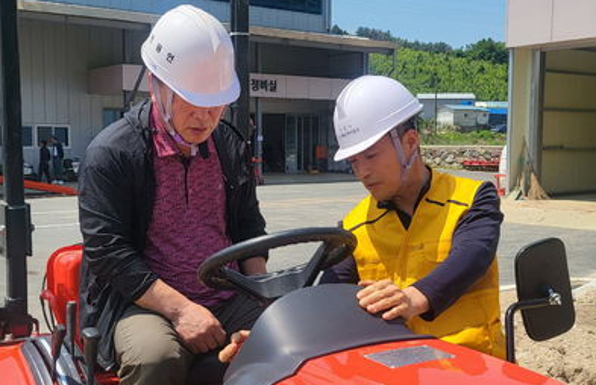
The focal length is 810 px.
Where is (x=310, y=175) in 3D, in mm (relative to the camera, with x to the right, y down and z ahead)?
(462, -676, 31891)

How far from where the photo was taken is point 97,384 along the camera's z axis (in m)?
2.20

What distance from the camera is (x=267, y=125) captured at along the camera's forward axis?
33809mm

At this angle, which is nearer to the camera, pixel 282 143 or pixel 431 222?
pixel 431 222

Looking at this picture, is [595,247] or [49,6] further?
[49,6]

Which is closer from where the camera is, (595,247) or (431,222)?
(431,222)

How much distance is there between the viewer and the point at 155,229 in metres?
2.32

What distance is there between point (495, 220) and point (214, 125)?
0.86m

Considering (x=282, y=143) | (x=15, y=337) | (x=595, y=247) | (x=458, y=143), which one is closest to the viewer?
(x=15, y=337)

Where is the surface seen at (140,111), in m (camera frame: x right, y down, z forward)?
(-0.46, -0.24, 2.34)

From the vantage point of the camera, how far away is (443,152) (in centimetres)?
4147

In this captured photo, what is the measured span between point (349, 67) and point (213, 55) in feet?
109

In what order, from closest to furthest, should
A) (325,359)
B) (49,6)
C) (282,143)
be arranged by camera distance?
(325,359) < (49,6) < (282,143)

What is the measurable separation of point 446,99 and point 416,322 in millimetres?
69301

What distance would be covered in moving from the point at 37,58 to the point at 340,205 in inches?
550

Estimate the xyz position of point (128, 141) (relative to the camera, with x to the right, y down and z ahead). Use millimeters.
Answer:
(-481, -144, 2266)

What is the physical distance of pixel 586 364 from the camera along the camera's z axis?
5076 mm

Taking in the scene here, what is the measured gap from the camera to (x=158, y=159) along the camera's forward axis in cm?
232

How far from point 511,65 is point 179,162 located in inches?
733

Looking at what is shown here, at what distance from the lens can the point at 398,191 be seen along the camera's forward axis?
2.46m

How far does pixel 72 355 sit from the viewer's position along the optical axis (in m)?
2.29

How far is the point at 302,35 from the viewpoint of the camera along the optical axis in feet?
96.1

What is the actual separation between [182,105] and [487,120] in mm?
62496
